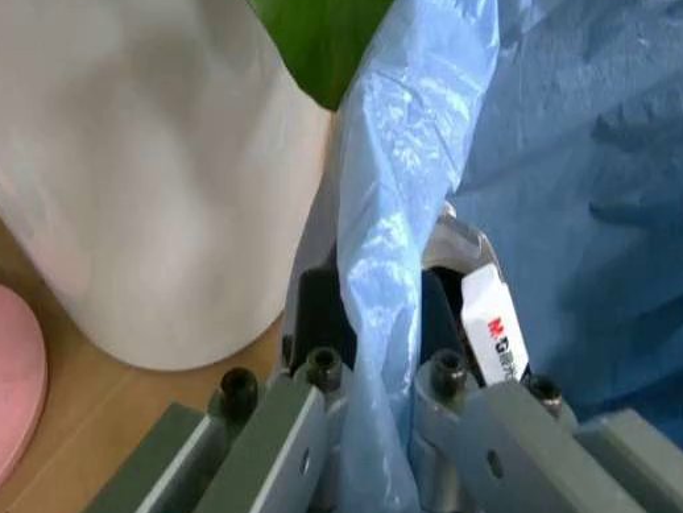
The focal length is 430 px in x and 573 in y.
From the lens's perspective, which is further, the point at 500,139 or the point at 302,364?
the point at 500,139

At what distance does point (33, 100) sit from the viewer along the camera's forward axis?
0.753 feet

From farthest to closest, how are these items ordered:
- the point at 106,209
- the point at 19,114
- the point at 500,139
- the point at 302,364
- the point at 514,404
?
the point at 106,209
the point at 19,114
the point at 500,139
the point at 302,364
the point at 514,404

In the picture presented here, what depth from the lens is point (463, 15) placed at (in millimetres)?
99

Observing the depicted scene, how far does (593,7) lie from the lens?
151 millimetres

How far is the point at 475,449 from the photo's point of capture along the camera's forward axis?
0.082m

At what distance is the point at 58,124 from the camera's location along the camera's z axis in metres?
0.241

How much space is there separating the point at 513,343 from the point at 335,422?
0.115 m

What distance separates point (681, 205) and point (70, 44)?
0.296 metres

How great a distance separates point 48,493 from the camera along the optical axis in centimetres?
42.2

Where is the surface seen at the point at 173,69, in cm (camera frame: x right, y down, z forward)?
(-9.4, -7.8, 23.1)

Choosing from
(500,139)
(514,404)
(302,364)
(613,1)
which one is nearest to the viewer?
(514,404)

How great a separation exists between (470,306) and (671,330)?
0.399 feet

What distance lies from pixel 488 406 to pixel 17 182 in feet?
1.099

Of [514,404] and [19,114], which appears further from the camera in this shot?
[19,114]

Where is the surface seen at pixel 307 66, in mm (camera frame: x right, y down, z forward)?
(-13, -53, 157)

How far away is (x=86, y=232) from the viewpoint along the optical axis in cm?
31.5

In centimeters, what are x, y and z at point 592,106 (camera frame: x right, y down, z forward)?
(10.3, -4.6, 17.6)

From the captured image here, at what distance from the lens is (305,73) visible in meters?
0.158

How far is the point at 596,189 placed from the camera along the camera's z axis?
0.667 ft

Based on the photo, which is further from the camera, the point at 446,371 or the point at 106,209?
the point at 106,209

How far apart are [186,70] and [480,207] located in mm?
169

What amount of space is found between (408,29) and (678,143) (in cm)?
15.4
